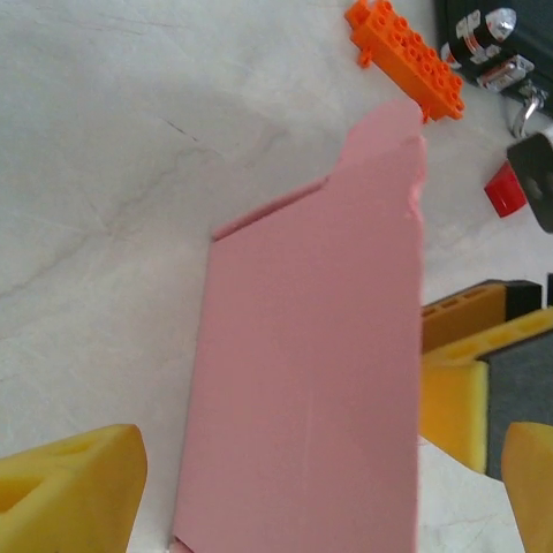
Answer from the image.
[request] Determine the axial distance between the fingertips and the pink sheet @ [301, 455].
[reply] It's 3.0 cm.
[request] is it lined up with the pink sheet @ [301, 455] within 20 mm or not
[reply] no
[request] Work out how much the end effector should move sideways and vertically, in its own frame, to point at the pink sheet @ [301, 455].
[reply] It's 0.6 cm left and 3.4 cm down in the gripper's frame.
